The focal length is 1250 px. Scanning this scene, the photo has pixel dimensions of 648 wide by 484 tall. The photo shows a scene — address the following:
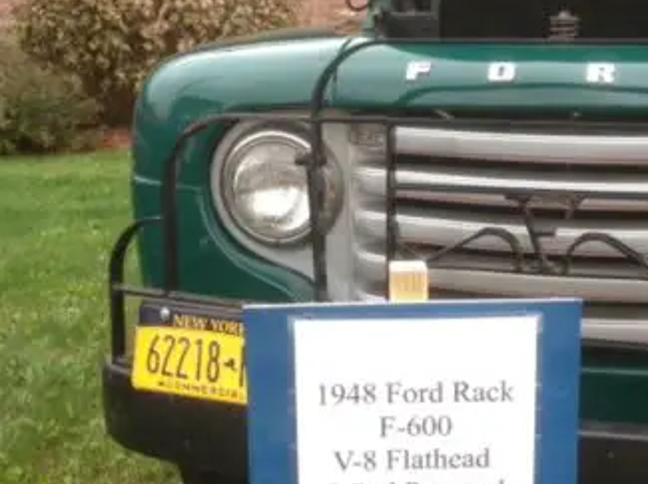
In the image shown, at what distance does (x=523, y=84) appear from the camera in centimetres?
229

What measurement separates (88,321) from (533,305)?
3.87 m

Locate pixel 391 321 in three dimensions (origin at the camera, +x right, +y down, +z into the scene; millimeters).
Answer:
(97, 114, 1770)

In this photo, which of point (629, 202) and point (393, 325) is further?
point (629, 202)

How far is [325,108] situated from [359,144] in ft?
0.32

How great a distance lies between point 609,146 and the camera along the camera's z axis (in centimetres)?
224

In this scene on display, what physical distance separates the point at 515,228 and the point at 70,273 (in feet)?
14.4

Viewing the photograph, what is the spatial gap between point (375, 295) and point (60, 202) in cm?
635

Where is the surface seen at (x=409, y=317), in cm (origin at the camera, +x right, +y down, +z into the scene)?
(12, 11, 177)

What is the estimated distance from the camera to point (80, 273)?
6408 millimetres

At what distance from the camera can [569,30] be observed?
2.92 m

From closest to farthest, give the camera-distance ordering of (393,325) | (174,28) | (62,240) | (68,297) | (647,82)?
(393,325), (647,82), (68,297), (62,240), (174,28)

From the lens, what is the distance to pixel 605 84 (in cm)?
224

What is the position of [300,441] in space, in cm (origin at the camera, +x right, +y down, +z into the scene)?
(-3, 29, 182)

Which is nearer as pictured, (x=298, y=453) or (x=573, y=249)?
(x=298, y=453)

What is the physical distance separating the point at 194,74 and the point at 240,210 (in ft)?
1.01

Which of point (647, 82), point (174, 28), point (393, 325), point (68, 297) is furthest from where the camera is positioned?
point (174, 28)

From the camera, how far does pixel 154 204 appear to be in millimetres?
2674

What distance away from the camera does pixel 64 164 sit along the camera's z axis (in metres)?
10.5

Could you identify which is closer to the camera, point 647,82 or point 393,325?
point 393,325

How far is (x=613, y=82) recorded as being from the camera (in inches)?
88.1

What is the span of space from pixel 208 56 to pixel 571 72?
2.69 ft

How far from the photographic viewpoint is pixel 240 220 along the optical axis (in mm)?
2574
